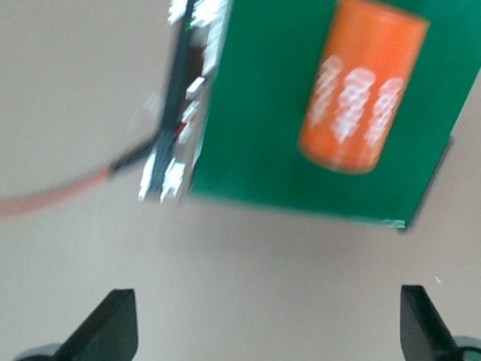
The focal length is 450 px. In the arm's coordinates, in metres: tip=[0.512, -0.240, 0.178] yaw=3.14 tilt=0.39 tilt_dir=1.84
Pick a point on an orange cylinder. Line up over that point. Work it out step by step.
Orange cylinder: at (363, 81)
Where the gripper would land: (260, 148)
Gap right in the image ≈ 0.052 m
Gap up in the image ≈ 0.049 m
Image right, in the arm's axes = (cos(yaw), sin(yaw)) = (cos(3.14), sin(3.14)) = (-1.000, 0.002)
Image up, in the arm's axes = (-sin(yaw), cos(yaw)) = (-0.002, -1.000)
Move = gap right × image right + gap up × image up = 0.052 × (-1.000, 0.002) + 0.049 × (-0.002, -1.000) = (-0.052, -0.049) m
New position = tip + move = (0.512, -0.240) + (-0.052, -0.049) = (0.460, -0.289) m
Length of the move = √((-0.052)² + (-0.049)²) = 0.071 m
Already lined up (within 0.02 m)? 0.071 ≥ 0.02, so no
